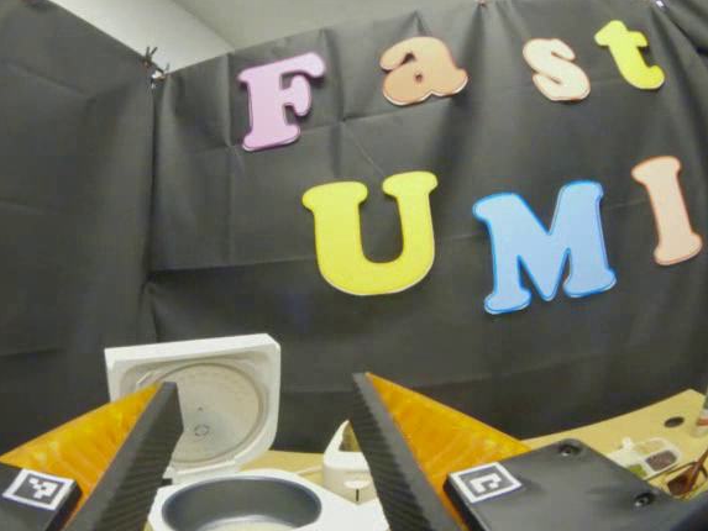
How far would I have to move to get from the spot at [164, 84] to the spot at [423, 19] in a straight line, in mm? No need to be exact. 1010mm
Find out if the spot at [430, 163] is farther than 2000mm from the camera
Reply YES or NO. NO
Please report the distance between the lens and the spot at [198, 453]. (in mm) No need to be exact. 524mm
In this picture, how far from the camera is the spot at [164, 84], in mm? No need to be exact. 1240mm
the depth at the spot at [388, 115], in mm? No need to be exact. 1012mm
dist the spot at [430, 163] to the spot at [261, 347], in mm? No need to be exact. 687mm
